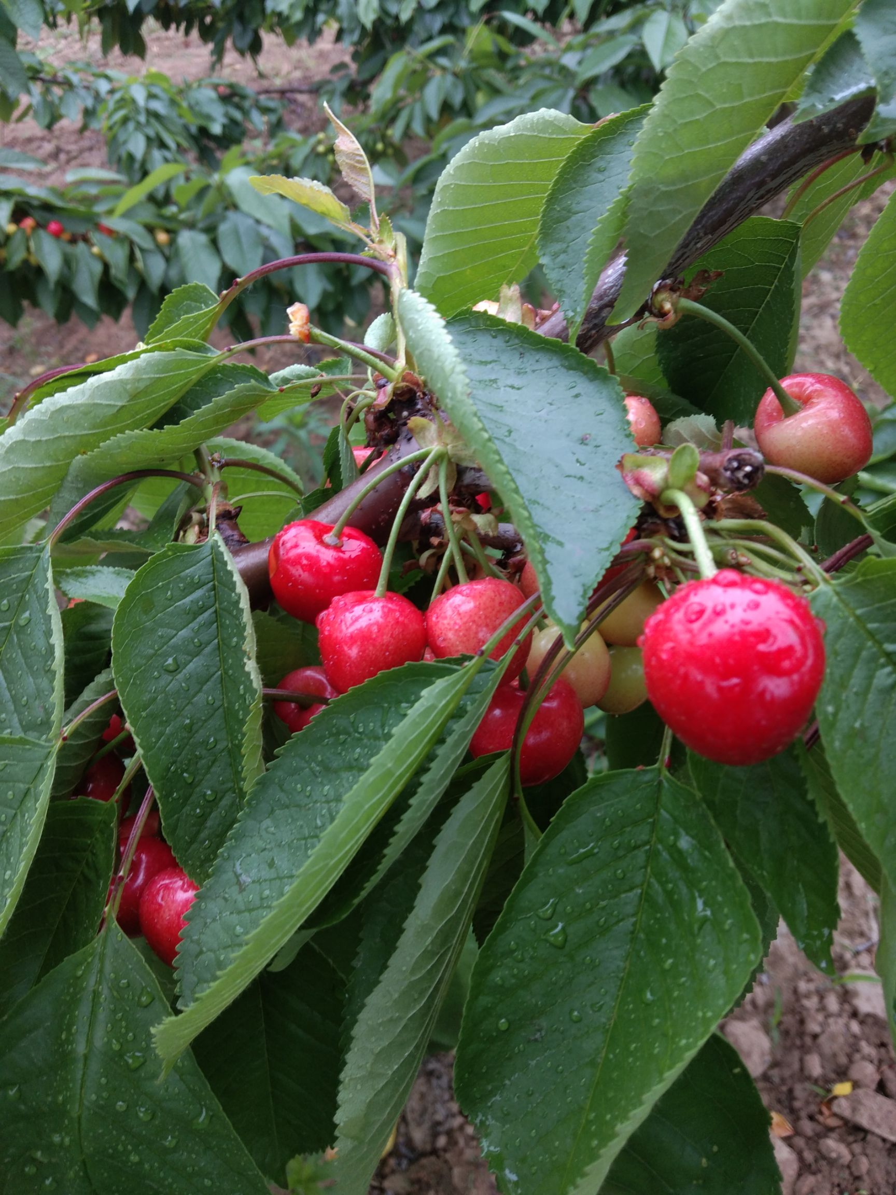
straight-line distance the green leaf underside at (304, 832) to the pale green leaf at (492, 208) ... 12 cm
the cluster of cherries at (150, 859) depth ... 22 cm
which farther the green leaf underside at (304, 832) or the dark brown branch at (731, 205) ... the dark brown branch
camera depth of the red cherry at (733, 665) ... 15 cm
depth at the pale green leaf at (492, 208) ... 23 cm
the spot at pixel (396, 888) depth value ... 19 cm
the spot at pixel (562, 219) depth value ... 20 cm
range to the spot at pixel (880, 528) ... 19 cm
